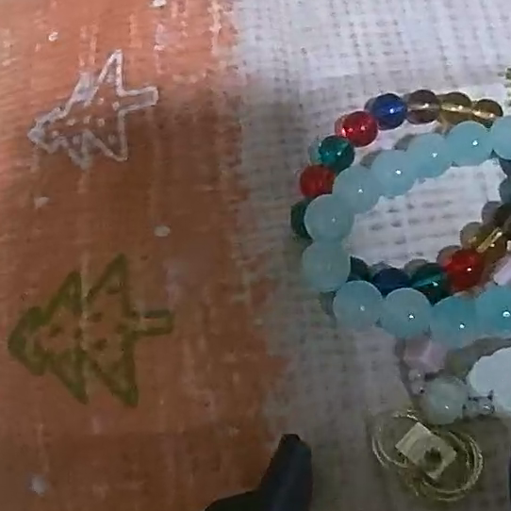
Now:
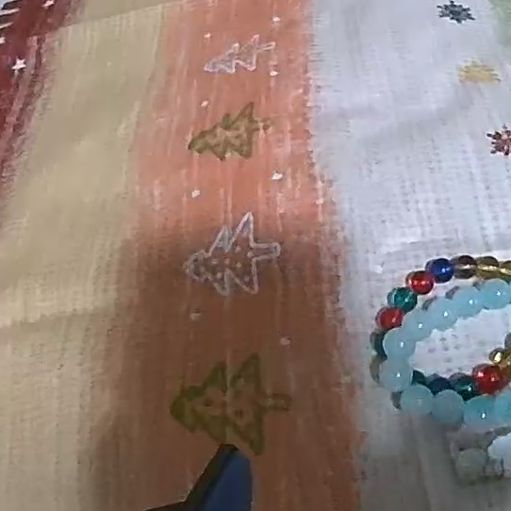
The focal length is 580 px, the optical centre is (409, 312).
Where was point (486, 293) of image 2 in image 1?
[456, 143]
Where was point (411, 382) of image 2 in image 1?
[348, 276]
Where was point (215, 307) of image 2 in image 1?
[68, 188]
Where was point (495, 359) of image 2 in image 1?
[470, 240]
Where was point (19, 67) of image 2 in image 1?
out of view
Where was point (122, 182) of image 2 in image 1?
out of view
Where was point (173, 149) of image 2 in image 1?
out of view
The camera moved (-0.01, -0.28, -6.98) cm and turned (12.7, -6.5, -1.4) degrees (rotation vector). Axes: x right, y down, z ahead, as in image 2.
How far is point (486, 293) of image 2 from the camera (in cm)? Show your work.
In image 1: (456, 143)
Lens distortion: small
Without the rotation = (456, 143) rotated by (-12.7, 6.5, 1.4) degrees = (523, 277)
Disparity in x = 523 - 486 = 37 px
Pixels from centre = 523 - 409 = 114 px
Depth = (focal length * move right - pixels from centre * move ahead) / disparity = (580 * (-0.01) - 114 * (-6.98)) / 37 = (-5.8 - (-795.72)) / 37 = 789.92 / 37 = 21.3 cm
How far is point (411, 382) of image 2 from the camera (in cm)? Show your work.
In image 1: (348, 276)
Lens distortion: small
Without the rotation = (348, 276) rotated by (-12.7, 6.5, 1.4) degrees = (413, 405)
Disparity in y = 405 - 382 = 23 px
Pixels from centre = 405 - 312 = 93 px
Depth = (focal length * move down - pixels from centre * move ahead) / disparity = (580 * (-0.28) - 93 * (-6.98)) / 23 = (-162.4 - (-649.14)) / 23 = 486.74 / 23 = 21.2 cm
